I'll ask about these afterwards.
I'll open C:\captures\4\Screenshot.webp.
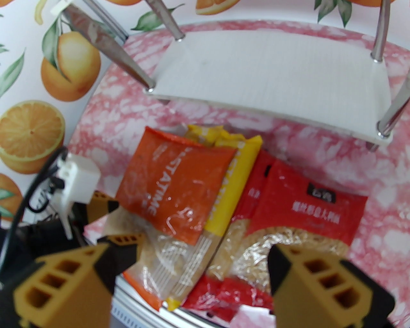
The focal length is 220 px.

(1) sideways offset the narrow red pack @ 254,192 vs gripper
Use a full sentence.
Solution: To line the gripper up with the narrow red pack @ 254,192, it needs to move 8.9 centimetres to the right.
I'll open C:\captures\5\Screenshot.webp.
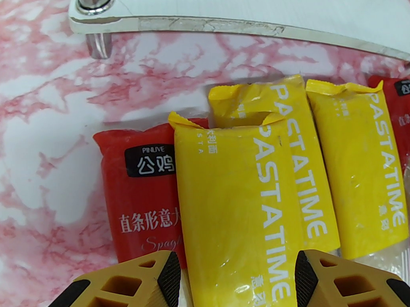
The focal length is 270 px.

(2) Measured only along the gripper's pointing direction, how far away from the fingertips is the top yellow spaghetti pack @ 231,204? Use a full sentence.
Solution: Only counting the approach direction, the top yellow spaghetti pack @ 231,204 is forward of the fingertip plane by 6.4 centimetres.
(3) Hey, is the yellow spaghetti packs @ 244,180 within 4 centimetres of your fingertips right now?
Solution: no
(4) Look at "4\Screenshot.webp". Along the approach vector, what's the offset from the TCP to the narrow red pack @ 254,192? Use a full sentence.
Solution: The fingertips would come level with the narrow red pack @ 254,192 after a forward move of 18.5 centimetres.
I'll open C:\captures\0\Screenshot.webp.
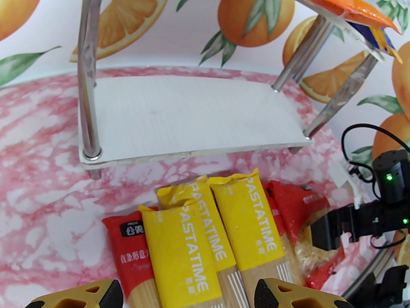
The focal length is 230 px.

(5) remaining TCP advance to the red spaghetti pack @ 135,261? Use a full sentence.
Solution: For the fingertips to be even with the red spaghetti pack @ 135,261, the arm must advance 14.8 centimetres.
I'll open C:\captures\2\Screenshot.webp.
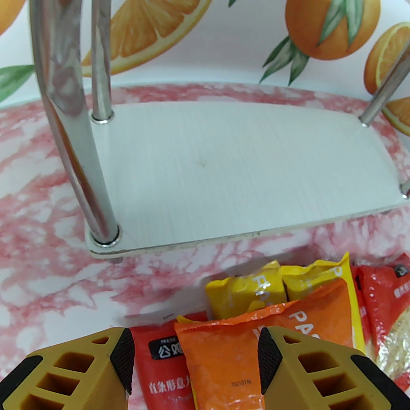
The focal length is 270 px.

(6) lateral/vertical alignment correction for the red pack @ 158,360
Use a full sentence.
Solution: The end effector points straight at the red pack @ 158,360 after shifting 2.6 centimetres to the left and 14.7 centimetres down.
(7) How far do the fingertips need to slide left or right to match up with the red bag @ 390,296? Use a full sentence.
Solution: Centering the tool tip on the red bag @ 390,296 calls for a sideways translation of 26.9 centimetres to the right.
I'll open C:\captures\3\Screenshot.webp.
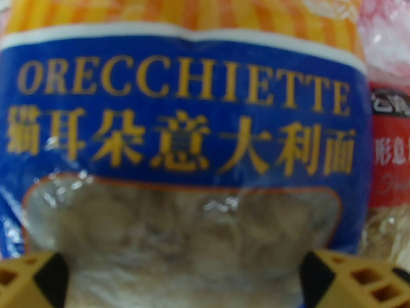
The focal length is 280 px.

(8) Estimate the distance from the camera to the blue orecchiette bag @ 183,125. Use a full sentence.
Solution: Along the camera's viewing axis, the blue orecchiette bag @ 183,125 is 8.6 centimetres out.
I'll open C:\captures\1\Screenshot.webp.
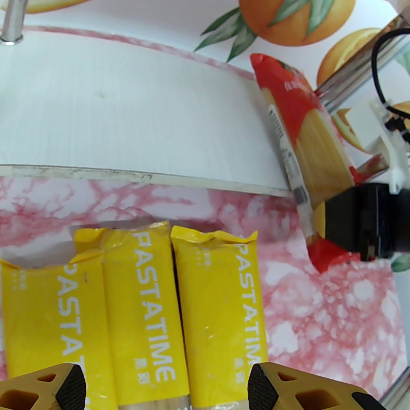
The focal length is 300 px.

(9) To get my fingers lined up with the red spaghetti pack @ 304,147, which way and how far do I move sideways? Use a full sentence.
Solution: Centering the tool tip on the red spaghetti pack @ 304,147 calls for a sideways translation of 17.8 centimetres to the right.
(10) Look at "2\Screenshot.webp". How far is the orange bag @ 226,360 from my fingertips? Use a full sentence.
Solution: The separation between the fingertips and the orange bag @ 226,360 measures 12.7 centimetres.
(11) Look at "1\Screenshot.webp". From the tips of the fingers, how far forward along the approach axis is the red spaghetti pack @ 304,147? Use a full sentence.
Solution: Ignoring sideways offset, the red spaghetti pack @ 304,147 is ahead of the fingertips along the gripper's pointing direction by 25.5 centimetres.
